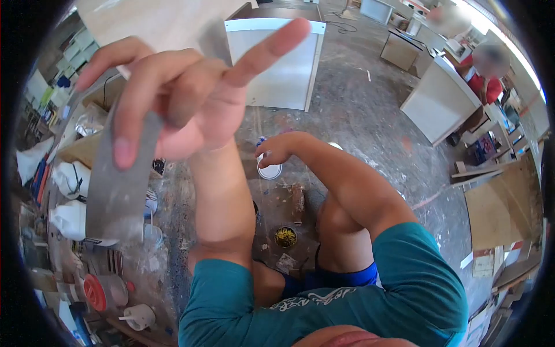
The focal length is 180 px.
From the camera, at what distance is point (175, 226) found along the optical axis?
1.813ft

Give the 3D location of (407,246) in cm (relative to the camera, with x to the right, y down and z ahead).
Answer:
(17.6, 9.8, 19.1)

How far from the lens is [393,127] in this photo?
3.452 feet

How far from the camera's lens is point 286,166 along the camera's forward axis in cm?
91.0

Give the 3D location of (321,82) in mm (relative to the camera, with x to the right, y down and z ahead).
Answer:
(282, -691, 1144)

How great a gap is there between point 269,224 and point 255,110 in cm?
69.3

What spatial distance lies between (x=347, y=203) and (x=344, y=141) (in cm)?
74.6

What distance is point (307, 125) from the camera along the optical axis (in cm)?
100.7

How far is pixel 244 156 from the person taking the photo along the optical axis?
968mm

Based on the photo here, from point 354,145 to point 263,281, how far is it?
0.861 meters

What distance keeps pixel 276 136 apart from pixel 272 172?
0.378m

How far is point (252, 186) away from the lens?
86.7 cm

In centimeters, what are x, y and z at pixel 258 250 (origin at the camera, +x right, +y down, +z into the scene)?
(-11.0, 33.7, 76.3)

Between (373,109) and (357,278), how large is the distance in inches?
45.26

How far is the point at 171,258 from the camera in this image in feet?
1.571

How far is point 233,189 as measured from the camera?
22.9 centimetres

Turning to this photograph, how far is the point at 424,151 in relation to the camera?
0.981m
